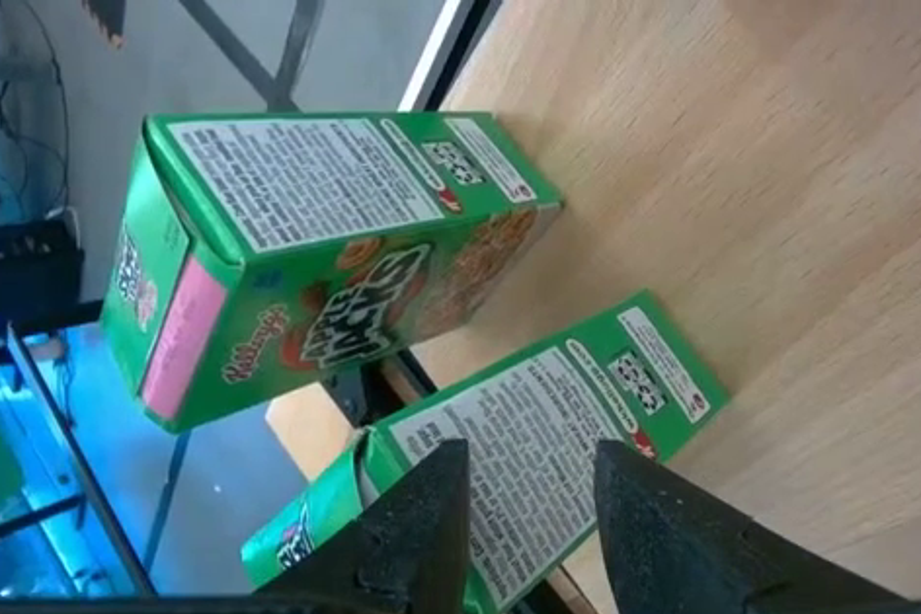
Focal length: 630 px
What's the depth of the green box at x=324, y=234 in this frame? Looks like 136 mm.
